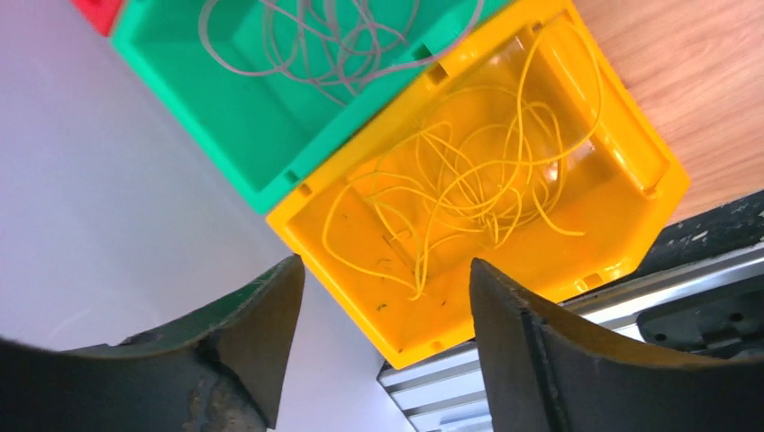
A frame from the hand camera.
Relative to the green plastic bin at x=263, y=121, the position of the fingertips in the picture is lower.
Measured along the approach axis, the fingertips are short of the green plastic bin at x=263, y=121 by 12.4 cm.
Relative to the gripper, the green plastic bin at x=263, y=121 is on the left.
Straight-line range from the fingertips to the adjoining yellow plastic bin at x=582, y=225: 12.5 cm.
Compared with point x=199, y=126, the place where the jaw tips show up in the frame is lower.
